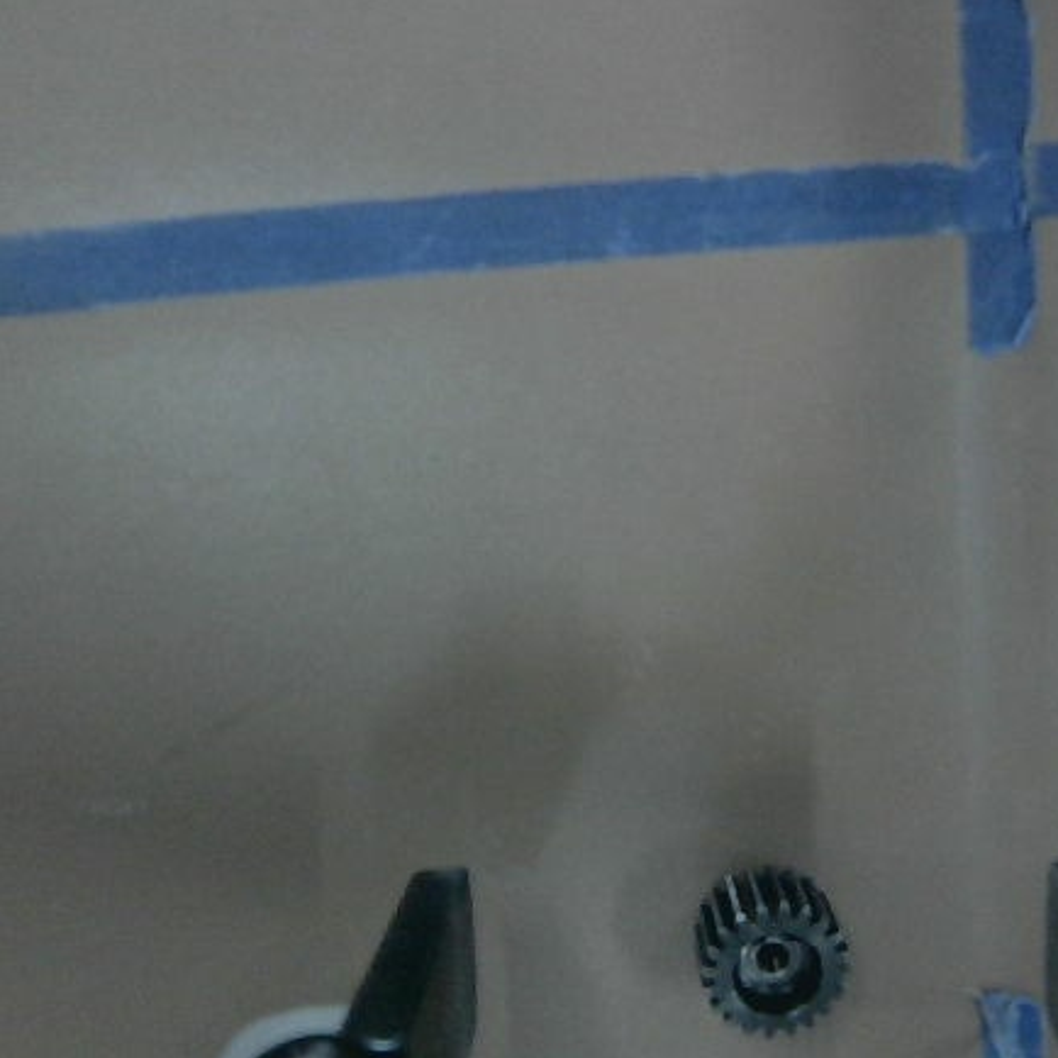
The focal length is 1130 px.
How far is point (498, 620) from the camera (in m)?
0.16
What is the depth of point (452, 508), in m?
0.16
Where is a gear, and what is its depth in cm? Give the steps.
Pixel: (771, 942)
Endpoints: (760, 871), (786, 1030)
Size in the image = √((786 - 760)² + (1030 - 871)²) = 161 px
Physical size ≈ 2.4 cm
Distance from the camera = focal length · physical size / size in the image = 1130 · 2.4 / 161 = 16.8 cm
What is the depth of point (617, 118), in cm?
14.9
